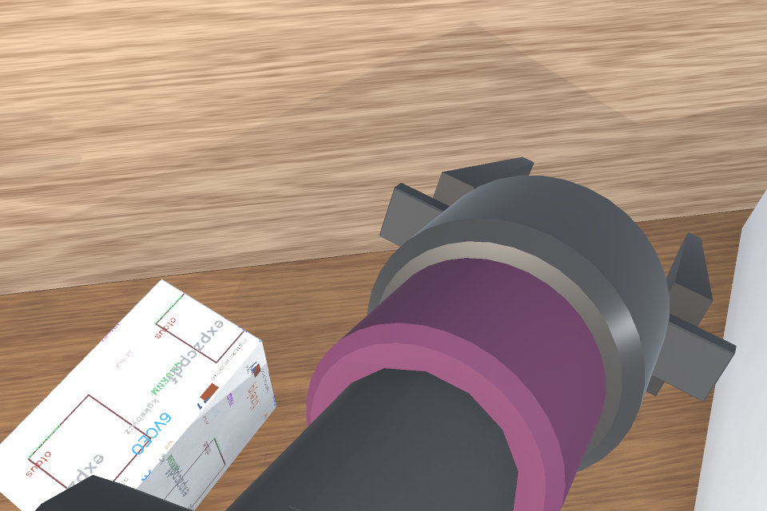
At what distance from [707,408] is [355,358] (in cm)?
35.3

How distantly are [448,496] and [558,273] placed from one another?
0.224 feet

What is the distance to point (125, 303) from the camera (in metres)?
0.49

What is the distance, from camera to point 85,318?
19.09 inches

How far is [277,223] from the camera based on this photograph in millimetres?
744

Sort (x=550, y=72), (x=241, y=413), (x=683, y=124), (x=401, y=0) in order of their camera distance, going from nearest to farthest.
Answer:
(x=241, y=413)
(x=401, y=0)
(x=550, y=72)
(x=683, y=124)

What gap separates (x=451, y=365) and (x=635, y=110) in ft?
1.93

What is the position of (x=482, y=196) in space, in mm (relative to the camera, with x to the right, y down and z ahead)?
(26, -16, 215)

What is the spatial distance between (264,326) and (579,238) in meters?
0.32

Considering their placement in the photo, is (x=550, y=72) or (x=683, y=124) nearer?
(x=550, y=72)

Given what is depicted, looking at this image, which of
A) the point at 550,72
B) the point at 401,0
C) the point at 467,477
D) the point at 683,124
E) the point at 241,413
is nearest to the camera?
the point at 467,477

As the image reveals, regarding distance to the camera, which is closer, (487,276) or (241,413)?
(487,276)

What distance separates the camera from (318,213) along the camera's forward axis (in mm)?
741

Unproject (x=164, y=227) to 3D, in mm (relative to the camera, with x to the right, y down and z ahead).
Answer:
(-198, -25, 724)

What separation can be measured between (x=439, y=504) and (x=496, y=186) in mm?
110

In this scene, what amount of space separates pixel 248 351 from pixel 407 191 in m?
0.17

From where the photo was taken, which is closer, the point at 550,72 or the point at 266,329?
the point at 266,329

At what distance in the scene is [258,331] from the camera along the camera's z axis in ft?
1.58

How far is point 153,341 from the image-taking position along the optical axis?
1.274 feet

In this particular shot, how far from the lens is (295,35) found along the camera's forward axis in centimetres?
57.1

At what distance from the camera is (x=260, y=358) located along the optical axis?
15.70 inches

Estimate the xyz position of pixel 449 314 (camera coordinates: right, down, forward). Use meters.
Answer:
(0.013, 0.012, 0.164)

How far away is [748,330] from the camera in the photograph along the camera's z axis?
17.06 inches
